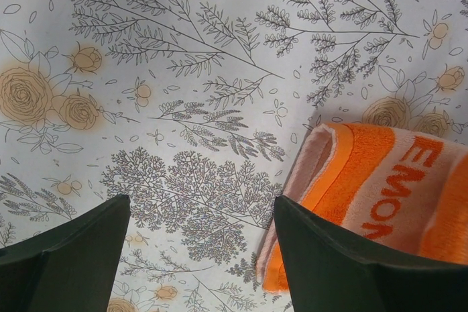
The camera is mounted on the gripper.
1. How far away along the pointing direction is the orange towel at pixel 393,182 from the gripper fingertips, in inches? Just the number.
1.9
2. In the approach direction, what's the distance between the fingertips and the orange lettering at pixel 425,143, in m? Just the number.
0.068
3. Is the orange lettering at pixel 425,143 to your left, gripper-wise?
No.
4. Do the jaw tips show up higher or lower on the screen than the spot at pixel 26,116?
Lower.
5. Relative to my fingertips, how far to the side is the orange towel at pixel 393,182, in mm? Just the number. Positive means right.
146
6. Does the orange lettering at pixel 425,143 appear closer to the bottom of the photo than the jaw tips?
No.
